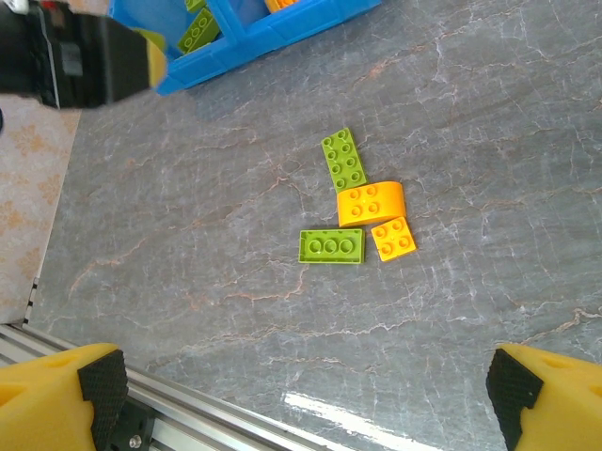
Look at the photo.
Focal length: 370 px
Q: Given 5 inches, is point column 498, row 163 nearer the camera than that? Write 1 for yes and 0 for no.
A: 0
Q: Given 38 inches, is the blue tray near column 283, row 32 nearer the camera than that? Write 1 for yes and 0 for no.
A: 1
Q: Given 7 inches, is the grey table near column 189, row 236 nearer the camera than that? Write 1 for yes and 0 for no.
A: 0
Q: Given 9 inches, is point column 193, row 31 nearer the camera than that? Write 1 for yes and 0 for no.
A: 0
